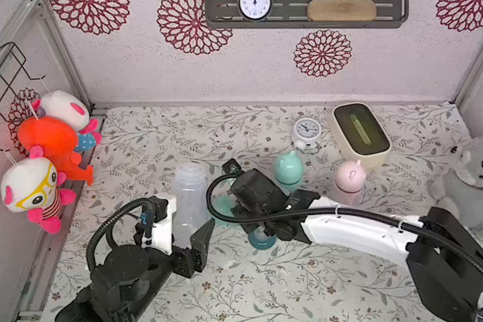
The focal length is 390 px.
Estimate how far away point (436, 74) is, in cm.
120.3
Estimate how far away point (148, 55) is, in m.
1.14
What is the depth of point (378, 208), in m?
1.03
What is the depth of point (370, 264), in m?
0.91
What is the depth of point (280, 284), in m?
0.89
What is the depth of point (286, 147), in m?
1.14
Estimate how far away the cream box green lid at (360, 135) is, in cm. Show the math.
Real size ≈ 15.2 cm
Edge pixels: (332, 135), (389, 135)
Apparent size = 389 - 332 = 57 px
Distance = focal length * real size / apparent size = 390 * 15.2 / 57 = 104.0 cm
